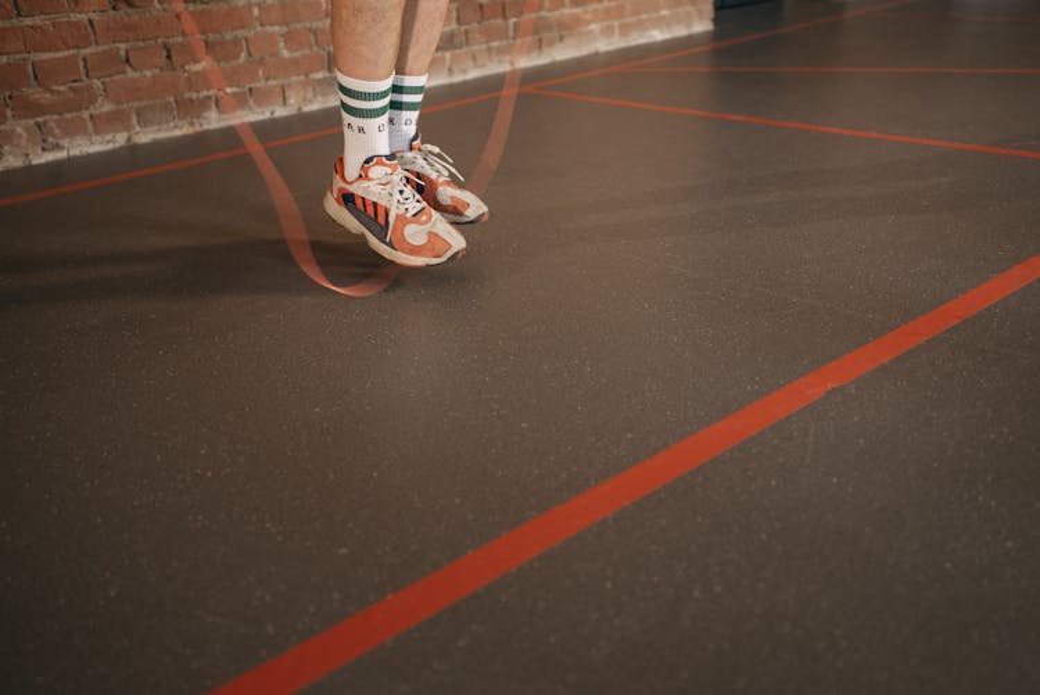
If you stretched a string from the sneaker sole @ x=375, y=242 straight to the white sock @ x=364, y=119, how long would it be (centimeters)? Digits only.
19.8
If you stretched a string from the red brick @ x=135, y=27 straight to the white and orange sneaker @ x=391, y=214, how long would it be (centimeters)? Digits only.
140.1
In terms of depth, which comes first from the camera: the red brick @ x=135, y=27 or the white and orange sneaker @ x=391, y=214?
white and orange sneaker
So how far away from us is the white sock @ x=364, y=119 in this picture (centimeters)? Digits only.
207.8
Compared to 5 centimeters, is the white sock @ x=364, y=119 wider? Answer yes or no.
yes
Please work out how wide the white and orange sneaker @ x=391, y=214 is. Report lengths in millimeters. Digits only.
130
